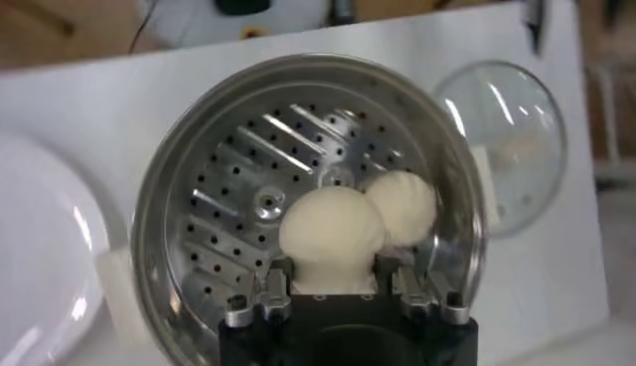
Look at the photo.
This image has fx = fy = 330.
| camera range to point (243, 19) | 91.5 cm. |
| camera range to point (25, 339) | 39.7 cm. |
| camera range to point (77, 277) | 40.8 cm. |
| camera range to point (79, 33) | 101.5 cm. |
| camera range to point (601, 209) | 114.9 cm. |
| camera range to point (78, 229) | 40.5 cm. |
| point (229, 19) camera distance | 90.7 cm. |
